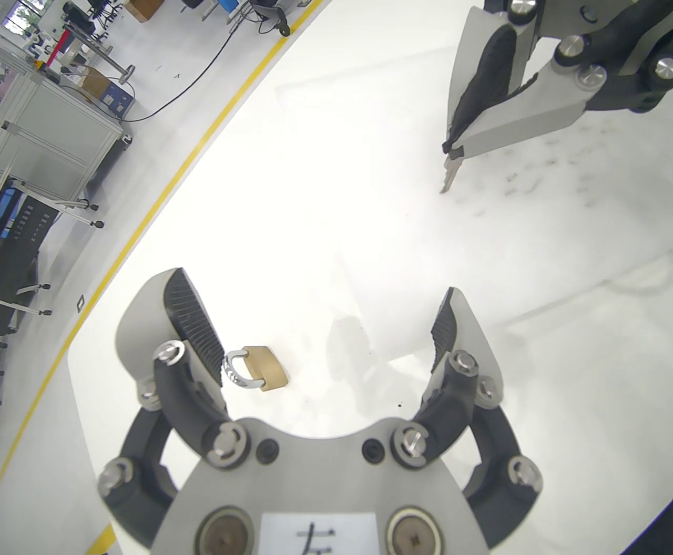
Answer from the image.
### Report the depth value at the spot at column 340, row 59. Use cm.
It's roughly 31.8 cm from the lens.

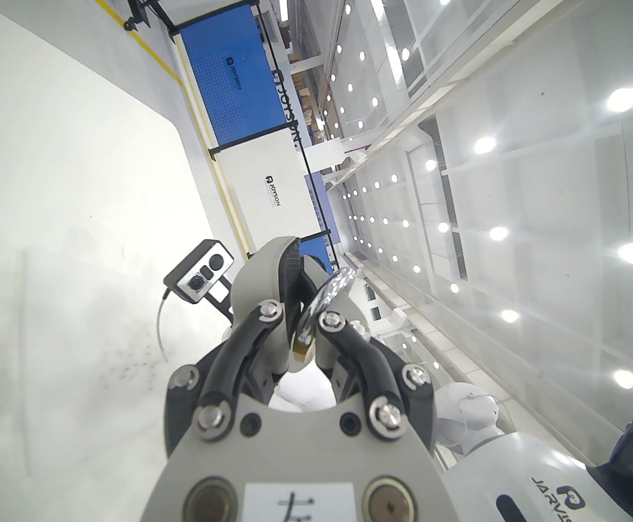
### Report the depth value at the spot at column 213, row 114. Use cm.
It's roughly 286.9 cm from the lens.

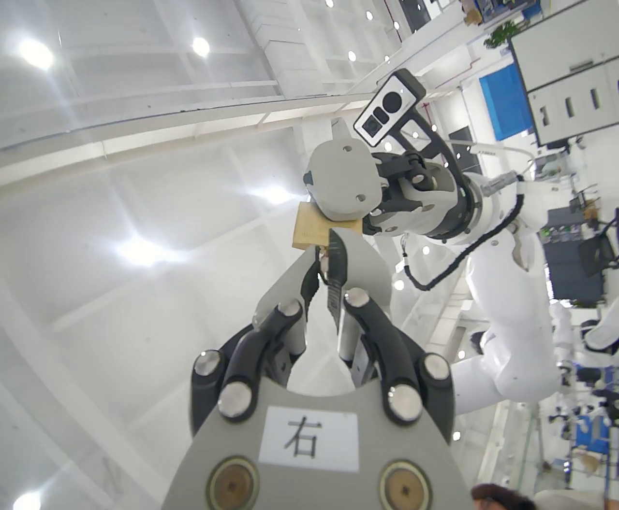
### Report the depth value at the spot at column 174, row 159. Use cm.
It's roughly 357.2 cm from the lens.

